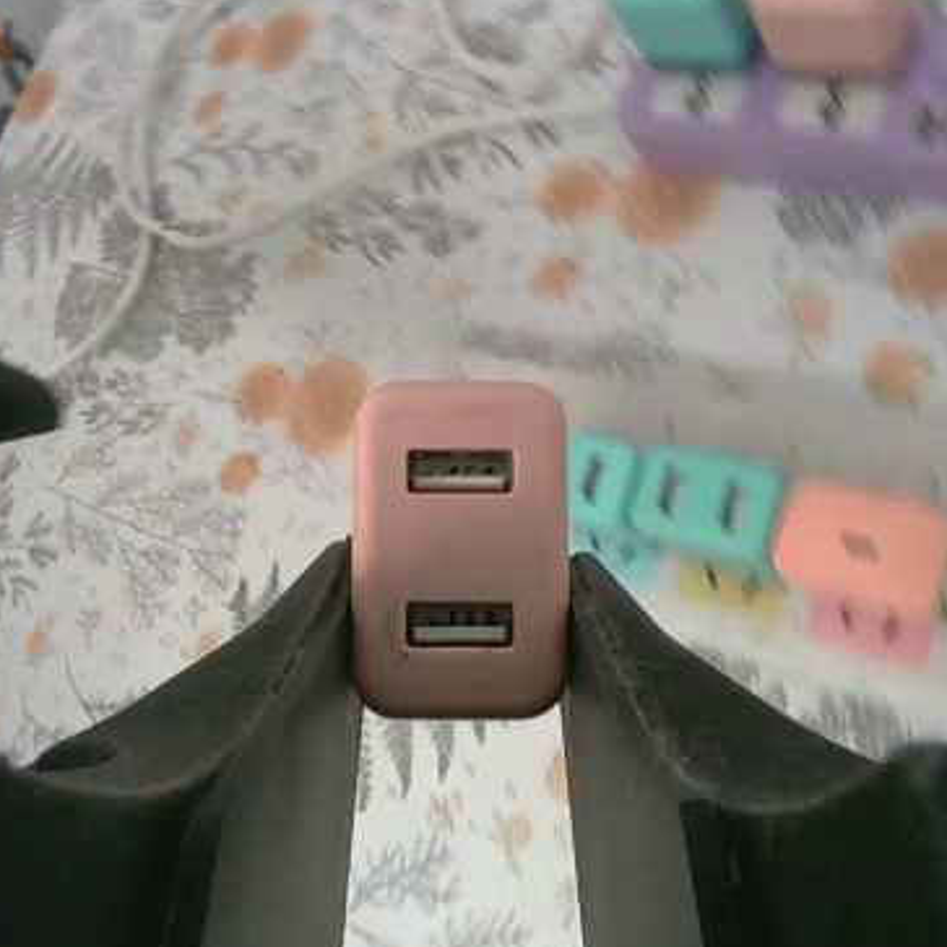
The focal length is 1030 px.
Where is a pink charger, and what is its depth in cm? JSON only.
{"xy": [867, 550], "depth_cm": 25.6}
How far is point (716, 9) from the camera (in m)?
0.329
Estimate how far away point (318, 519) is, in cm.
44.5
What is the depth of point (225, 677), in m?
0.094
